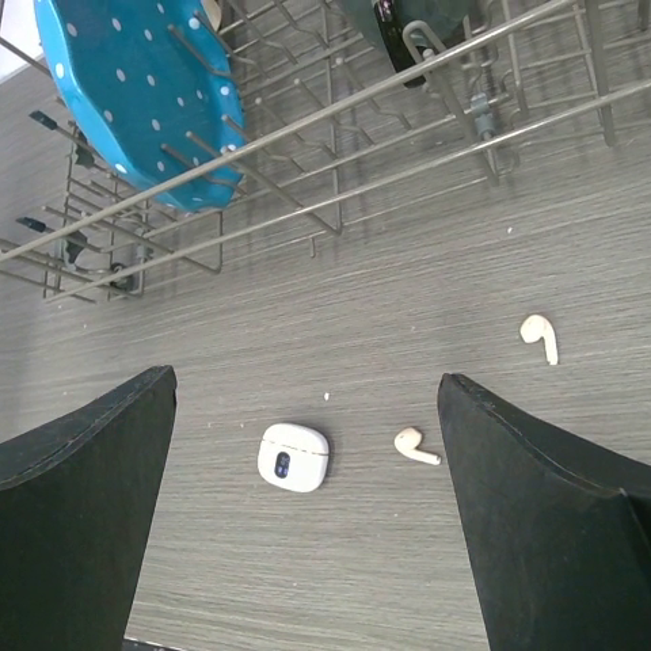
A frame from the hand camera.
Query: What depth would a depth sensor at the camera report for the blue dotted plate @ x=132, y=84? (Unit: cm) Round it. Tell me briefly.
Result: 33 centimetres.
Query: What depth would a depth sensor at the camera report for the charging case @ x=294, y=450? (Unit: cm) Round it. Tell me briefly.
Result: 37 centimetres.
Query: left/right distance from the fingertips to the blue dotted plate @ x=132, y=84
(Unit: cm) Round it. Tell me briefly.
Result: About 11 centimetres left, I think.
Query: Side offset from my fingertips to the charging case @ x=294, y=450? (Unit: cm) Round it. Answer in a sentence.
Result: My estimate is 1 centimetre left.
